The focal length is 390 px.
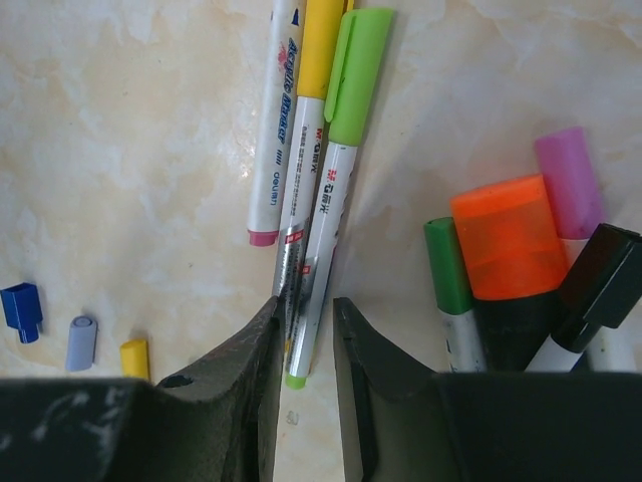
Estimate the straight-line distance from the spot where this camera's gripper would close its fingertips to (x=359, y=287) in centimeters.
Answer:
1.9

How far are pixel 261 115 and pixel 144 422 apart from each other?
118mm

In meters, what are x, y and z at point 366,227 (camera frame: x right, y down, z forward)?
(0.017, -0.006, 0.142)

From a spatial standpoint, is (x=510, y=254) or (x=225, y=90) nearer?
(x=510, y=254)

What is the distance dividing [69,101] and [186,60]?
0.069 meters

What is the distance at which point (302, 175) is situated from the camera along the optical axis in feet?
0.443

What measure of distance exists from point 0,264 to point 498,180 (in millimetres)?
271

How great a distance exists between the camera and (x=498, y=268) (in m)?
0.114

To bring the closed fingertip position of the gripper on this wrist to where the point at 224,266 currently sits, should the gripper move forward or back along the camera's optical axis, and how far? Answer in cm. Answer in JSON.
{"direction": "forward", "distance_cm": 2.1}

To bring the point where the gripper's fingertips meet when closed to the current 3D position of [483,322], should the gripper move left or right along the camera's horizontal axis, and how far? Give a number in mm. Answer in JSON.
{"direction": "right", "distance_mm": 55}

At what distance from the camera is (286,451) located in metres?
0.185

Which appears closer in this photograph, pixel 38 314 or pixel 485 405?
pixel 485 405

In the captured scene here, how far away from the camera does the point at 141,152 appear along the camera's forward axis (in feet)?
0.561

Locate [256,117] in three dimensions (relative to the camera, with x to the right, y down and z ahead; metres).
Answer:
(-0.024, -0.047, 0.147)

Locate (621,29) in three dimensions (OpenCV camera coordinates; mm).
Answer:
(79, -57, 103)

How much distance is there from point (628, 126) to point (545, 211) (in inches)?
1.29

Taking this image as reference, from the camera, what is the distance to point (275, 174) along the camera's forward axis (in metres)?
0.139

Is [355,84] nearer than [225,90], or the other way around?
[355,84]

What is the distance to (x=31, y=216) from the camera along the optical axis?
0.209 meters

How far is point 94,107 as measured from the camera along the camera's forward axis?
6.87 inches

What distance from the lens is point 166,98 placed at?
15.9cm

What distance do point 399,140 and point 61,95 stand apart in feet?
0.518

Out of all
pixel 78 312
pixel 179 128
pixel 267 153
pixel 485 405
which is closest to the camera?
pixel 485 405

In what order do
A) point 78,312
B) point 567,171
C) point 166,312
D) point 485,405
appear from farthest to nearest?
point 78,312 → point 166,312 → point 567,171 → point 485,405

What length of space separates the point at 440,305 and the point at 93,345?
0.189 m

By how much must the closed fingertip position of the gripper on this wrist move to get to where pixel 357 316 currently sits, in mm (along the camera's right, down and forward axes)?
(14, 1, -36)

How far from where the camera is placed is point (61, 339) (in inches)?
8.99
